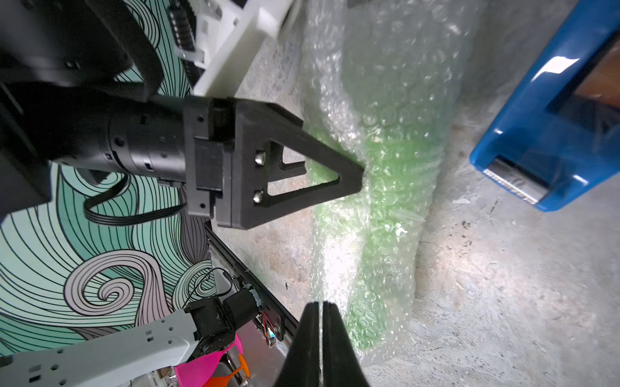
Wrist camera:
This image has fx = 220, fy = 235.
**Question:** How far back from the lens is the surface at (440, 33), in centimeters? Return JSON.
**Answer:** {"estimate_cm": 10.6}

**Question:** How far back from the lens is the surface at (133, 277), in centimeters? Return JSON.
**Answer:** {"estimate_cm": 58.9}

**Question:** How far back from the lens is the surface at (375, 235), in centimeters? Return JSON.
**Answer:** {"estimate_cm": 14.3}

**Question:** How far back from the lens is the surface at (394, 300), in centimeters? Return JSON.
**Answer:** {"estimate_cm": 16.5}

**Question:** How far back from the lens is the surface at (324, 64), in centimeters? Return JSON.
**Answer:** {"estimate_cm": 12.2}

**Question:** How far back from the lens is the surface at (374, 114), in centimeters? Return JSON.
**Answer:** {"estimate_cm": 12.1}

